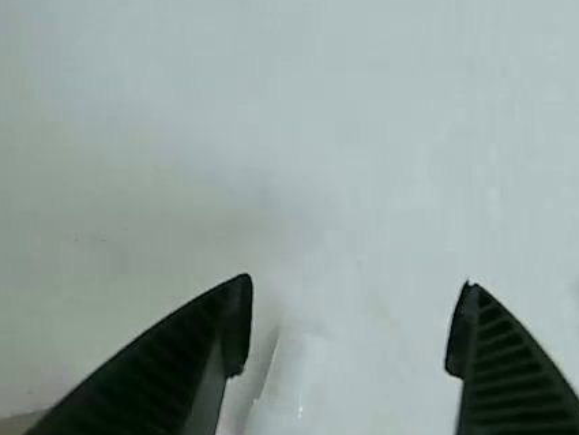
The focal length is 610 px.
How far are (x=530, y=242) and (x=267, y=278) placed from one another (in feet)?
0.29

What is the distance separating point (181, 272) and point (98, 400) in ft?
0.37

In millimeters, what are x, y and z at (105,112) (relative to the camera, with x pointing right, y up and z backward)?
(-65, 37, -220)

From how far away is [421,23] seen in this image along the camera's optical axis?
21.9 centimetres

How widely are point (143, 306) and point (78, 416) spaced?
0.12 m

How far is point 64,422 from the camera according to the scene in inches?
3.61

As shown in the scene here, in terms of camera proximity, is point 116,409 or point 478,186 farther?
point 478,186

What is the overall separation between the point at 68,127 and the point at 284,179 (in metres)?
0.08

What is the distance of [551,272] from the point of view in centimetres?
20.0

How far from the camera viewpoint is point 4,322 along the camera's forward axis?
0.21 m

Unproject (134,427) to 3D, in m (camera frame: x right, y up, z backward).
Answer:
(-0.023, -0.032, -0.092)

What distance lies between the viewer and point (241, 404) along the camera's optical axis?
0.20 metres

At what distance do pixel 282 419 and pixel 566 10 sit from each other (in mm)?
170

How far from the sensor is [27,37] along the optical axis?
22.8 centimetres

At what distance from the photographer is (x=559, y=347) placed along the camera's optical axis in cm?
19.6

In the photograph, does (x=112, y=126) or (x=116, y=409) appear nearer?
(x=116, y=409)

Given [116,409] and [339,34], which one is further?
[339,34]

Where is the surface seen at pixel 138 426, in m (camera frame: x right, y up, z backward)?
(-0.023, -0.032, -0.093)

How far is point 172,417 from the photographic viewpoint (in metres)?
0.10

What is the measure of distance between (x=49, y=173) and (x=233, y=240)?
0.226ft

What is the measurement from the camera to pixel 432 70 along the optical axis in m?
0.21
